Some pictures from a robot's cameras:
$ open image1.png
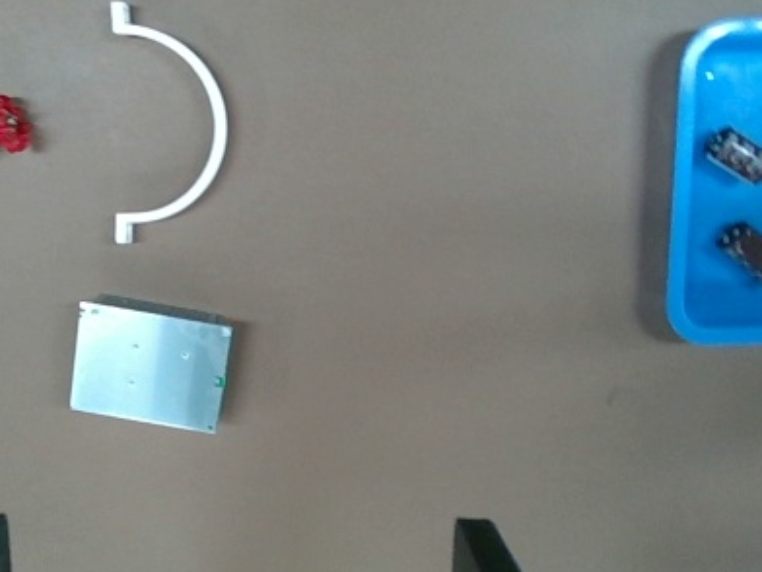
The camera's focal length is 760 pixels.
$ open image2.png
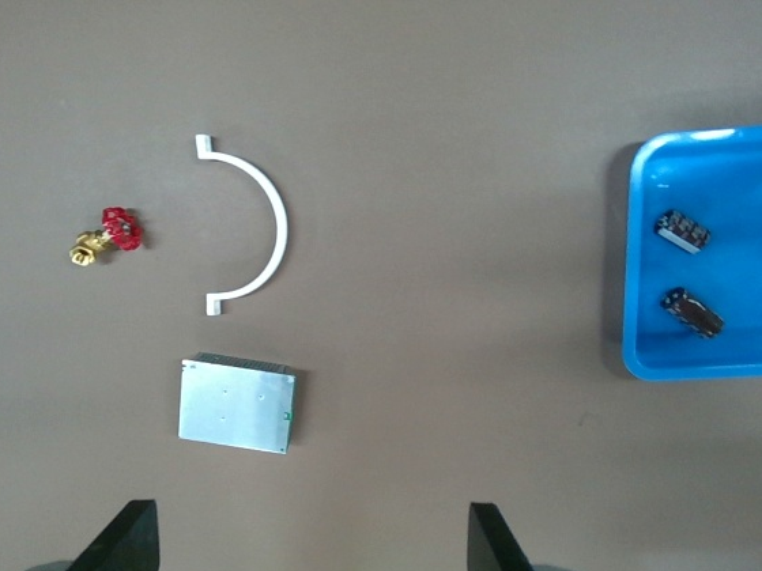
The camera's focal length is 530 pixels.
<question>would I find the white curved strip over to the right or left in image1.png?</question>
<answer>left</answer>
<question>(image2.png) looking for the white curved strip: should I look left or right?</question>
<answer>left</answer>
